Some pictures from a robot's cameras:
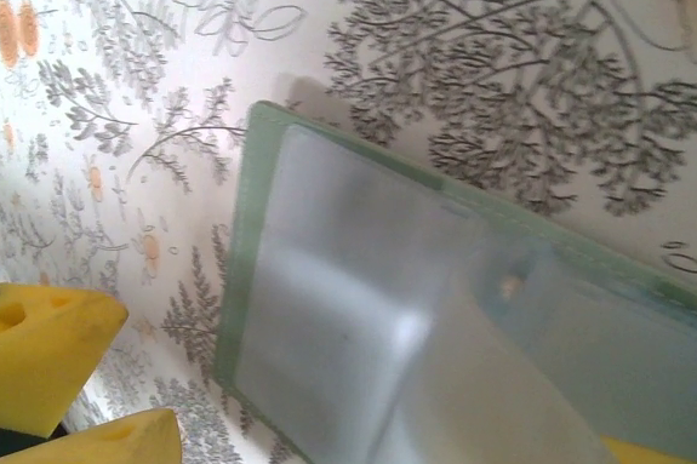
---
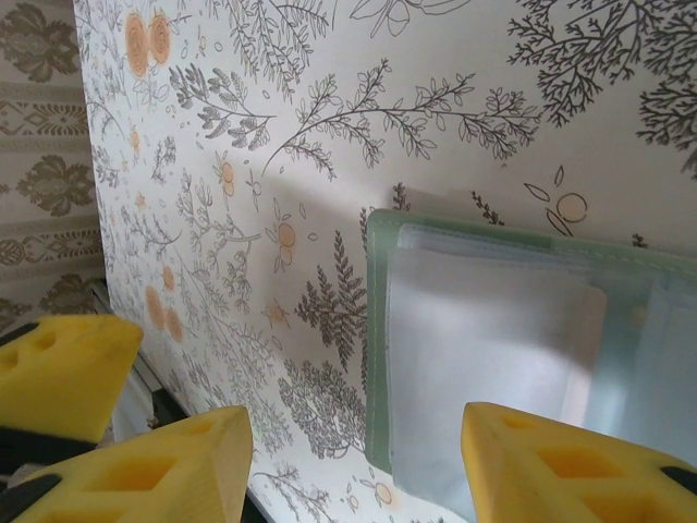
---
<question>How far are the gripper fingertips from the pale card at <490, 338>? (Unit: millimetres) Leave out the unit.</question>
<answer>46</answer>
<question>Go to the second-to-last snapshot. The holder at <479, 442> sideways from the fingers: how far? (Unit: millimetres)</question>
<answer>right by 28</answer>
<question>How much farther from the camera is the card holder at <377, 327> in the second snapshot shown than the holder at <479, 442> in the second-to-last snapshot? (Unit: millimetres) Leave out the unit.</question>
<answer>70</answer>
